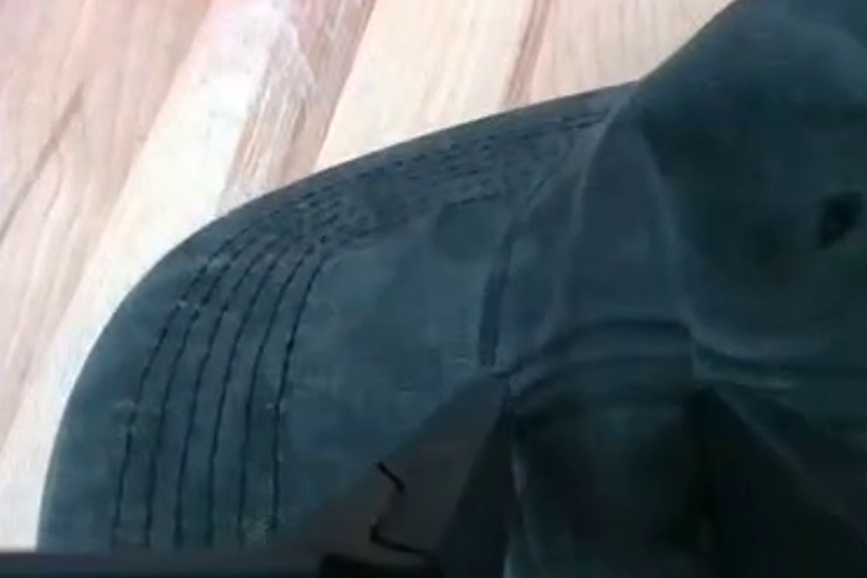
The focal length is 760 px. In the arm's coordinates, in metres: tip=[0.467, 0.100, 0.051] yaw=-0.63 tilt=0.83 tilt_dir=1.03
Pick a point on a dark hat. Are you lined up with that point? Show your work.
Dark hat: pixel (798, 227)
Going straight down, the gripper lands at: (603, 396)
Offset right in the image ≈ 0.031 m
Offset up in the image ≈ 0.027 m
Image right, in the arm's axes = (cos(yaw), sin(yaw)) = (cos(-0.63), sin(-0.63)) = (0.808, -0.589)
Image up, in the arm's axes = (-sin(yaw), cos(yaw)) = (0.589, 0.808)
Move = offset right · image right + offset up · image up = 0.031 · (0.808, -0.589) + 0.027 · (0.589, 0.808) = (0.041, 0.004) m
New position = tip + move = (0.467, 0.100) + (0.041, 0.004) = (0.508, 0.104) m
Length of the move = √(0.041² + 0.004²) = 0.041 m
Lined up (within 0.02 m)? 0.041 ≥ 0.02, so no
